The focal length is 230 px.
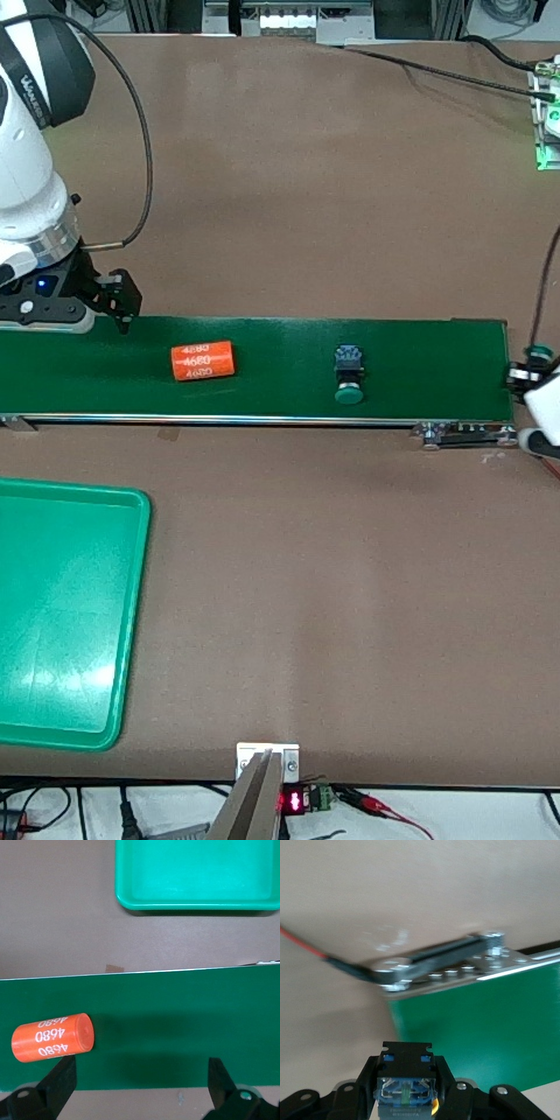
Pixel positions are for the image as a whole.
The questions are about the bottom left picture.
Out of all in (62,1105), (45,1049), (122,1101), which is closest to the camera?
(62,1105)

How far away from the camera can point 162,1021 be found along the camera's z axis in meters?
0.28

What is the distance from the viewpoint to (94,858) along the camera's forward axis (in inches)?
14.10

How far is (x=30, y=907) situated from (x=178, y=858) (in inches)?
9.62

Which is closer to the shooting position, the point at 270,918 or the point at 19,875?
the point at 270,918

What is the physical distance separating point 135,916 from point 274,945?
0.711 ft

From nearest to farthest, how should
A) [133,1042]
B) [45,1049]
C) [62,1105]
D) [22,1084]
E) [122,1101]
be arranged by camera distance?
[62,1105] < [45,1049] < [133,1042] < [22,1084] < [122,1101]

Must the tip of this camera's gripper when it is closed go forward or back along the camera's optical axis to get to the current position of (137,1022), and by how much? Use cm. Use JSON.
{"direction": "forward", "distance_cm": 12.0}

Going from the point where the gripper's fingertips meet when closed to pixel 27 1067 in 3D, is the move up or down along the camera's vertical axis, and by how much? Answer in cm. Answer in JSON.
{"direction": "down", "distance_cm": 5.4}

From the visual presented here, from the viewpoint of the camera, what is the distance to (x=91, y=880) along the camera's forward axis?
0.36 m

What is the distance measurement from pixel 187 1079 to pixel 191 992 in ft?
0.36

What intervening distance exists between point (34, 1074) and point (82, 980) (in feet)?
0.46

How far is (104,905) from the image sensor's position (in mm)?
358

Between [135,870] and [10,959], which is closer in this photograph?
[135,870]

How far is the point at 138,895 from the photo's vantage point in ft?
1.14

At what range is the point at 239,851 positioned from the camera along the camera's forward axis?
32.6 centimetres

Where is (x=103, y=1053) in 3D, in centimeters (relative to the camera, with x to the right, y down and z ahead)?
(-4.6, 9.4, 29.1)

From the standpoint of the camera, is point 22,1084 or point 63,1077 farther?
point 22,1084

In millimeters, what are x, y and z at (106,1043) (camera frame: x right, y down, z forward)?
(-42, 80, 291)

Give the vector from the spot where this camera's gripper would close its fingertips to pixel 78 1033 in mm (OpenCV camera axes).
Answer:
(-70, -2, 90)

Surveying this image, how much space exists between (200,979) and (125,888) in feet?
0.58

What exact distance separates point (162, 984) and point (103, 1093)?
0.713ft

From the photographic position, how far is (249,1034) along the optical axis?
0.872ft

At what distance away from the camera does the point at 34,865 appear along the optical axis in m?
0.37

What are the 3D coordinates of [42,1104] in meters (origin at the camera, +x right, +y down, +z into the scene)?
(-0.044, 0.056, 0.104)

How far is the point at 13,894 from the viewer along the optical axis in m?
0.38

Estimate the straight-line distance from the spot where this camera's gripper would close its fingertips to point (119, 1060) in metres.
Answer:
0.14
